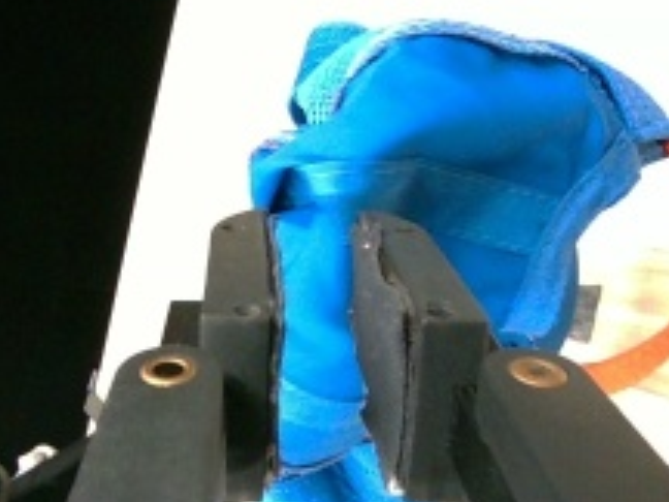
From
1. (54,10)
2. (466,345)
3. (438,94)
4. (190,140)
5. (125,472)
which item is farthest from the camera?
(54,10)

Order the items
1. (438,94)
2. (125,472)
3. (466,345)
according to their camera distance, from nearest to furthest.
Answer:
(125,472), (466,345), (438,94)

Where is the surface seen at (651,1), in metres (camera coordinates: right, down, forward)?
(0.141, -0.112, 0.315)

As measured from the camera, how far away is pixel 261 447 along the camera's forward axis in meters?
0.08

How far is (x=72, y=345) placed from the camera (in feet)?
4.12

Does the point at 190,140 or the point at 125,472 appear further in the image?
the point at 190,140

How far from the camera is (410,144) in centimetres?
11.8

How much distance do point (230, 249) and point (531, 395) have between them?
0.140 feet

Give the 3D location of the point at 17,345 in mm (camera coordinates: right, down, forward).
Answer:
(-582, 175, 1182)

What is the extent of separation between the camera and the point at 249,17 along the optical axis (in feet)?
1.66

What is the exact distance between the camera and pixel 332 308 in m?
0.12

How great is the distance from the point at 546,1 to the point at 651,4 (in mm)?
51

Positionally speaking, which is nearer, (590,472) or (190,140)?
(590,472)

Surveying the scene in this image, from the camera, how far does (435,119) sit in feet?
0.38

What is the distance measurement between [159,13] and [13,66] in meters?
0.29

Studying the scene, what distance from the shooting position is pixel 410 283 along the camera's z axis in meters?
0.08

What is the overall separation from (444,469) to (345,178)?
0.06m

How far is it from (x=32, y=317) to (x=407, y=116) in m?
1.23

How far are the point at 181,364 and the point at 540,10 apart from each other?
1.087 ft

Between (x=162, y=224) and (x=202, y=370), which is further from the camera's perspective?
(x=162, y=224)

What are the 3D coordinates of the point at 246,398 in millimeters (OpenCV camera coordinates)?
(-10, 17, 78)

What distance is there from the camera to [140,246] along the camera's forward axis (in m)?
0.57

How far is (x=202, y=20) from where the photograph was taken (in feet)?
1.80
